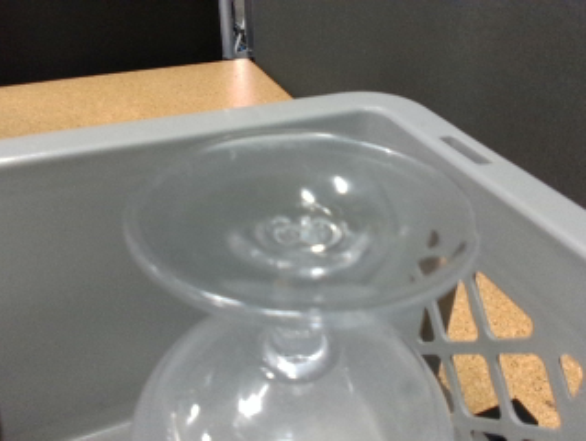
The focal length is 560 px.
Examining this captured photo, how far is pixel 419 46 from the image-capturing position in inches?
16.29

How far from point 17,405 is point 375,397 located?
0.140 metres

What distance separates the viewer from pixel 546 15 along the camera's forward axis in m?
0.303

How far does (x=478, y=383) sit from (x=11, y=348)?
0.225 m

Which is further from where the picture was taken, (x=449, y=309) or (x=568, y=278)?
(x=449, y=309)

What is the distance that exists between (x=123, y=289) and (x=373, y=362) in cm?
10.0

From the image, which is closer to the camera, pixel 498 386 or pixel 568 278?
pixel 568 278

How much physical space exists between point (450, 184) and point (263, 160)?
0.201 feet

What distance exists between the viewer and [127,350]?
210mm

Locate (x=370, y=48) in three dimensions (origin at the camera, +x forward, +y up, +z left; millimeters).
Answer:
(478, 146, -66)

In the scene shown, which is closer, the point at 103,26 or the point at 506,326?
the point at 506,326

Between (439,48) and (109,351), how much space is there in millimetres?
302

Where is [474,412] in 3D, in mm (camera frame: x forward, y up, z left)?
(283, -97, -91)

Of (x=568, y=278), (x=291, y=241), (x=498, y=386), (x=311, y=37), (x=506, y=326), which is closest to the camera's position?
(x=291, y=241)

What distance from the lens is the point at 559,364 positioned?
0.141 meters

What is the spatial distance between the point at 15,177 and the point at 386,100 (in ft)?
0.411

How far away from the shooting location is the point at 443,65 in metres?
0.393

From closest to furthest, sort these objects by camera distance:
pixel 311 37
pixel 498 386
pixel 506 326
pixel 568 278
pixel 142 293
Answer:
1. pixel 568 278
2. pixel 498 386
3. pixel 142 293
4. pixel 506 326
5. pixel 311 37

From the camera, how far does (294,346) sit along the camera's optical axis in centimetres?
12.7

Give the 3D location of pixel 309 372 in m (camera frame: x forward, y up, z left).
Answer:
(0.126, -0.034, -0.004)

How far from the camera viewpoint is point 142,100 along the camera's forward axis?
629 millimetres

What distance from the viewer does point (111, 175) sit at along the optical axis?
17.6 cm

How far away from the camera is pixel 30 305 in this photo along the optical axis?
18.6 cm
